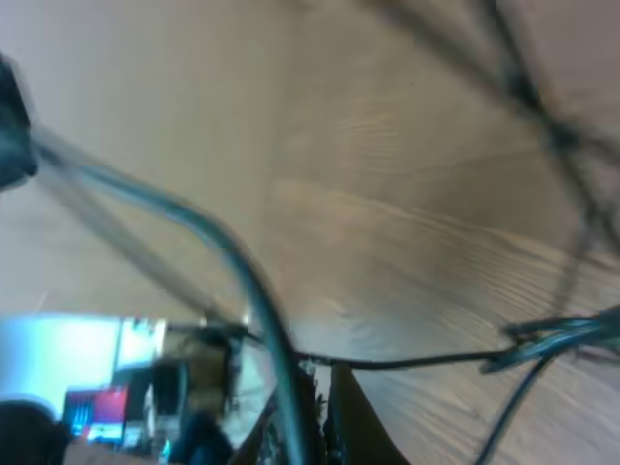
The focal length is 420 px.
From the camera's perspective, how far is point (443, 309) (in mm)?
420

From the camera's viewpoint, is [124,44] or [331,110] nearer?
[331,110]

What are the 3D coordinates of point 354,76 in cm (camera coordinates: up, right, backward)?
(25.0, 7.2, -66.8)

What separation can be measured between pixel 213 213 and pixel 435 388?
2.255ft

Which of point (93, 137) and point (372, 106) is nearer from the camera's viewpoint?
point (372, 106)

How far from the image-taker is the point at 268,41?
3.120 feet

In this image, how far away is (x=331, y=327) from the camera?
63.2 cm

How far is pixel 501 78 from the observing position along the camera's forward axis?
1.270 feet

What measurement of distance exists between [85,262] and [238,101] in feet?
1.559

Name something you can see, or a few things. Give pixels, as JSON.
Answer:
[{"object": "cables", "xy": [616, 323]}]

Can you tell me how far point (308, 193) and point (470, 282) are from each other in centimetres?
43.4

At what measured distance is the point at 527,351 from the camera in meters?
0.327

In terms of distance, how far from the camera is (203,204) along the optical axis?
0.962 meters

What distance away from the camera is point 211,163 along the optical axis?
3.123ft

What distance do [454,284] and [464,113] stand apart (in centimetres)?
17.8

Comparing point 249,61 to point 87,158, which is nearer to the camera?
point 87,158

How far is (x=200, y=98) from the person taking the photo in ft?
3.015

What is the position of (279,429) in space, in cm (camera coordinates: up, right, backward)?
(-3.1, -0.5, -6.6)
